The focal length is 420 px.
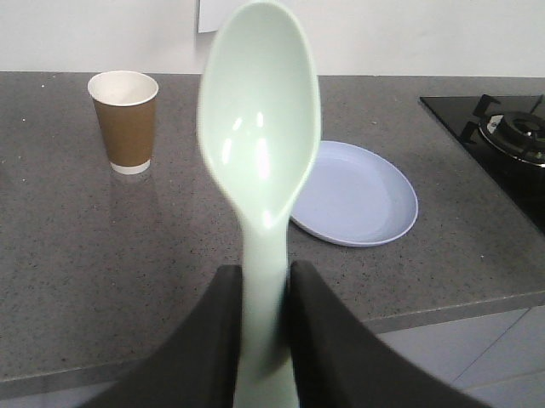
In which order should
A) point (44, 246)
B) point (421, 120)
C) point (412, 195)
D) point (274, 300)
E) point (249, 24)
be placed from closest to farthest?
point (274, 300) → point (249, 24) → point (44, 246) → point (412, 195) → point (421, 120)

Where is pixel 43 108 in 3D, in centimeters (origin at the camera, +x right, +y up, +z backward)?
(-37.4, 13.6, -71.6)

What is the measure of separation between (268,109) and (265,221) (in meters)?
0.043

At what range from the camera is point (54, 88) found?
0.764 m

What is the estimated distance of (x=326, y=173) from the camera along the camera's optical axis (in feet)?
2.246

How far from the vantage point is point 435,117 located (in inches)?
34.73

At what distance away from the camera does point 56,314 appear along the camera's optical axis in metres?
0.455

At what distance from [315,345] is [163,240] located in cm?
48.8

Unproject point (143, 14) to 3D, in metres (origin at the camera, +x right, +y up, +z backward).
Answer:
(-0.219, 0.318, -0.771)

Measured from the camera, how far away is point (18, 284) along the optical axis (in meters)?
0.473

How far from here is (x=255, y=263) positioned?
0.377ft

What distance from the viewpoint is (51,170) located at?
0.610 m

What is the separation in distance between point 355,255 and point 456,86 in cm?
64.5

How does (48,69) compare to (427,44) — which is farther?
(427,44)

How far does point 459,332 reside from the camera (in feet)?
2.046

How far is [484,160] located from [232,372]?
32.12 inches

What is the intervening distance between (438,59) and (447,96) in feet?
0.371

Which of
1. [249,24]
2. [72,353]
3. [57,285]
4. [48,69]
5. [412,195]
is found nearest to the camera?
[249,24]

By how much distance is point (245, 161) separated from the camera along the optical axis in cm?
13.3

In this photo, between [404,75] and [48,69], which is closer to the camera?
[48,69]

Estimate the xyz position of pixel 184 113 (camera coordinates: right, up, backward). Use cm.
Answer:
(-14.4, 13.7, -76.6)

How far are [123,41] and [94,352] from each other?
0.583 metres

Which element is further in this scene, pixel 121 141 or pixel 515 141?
pixel 515 141
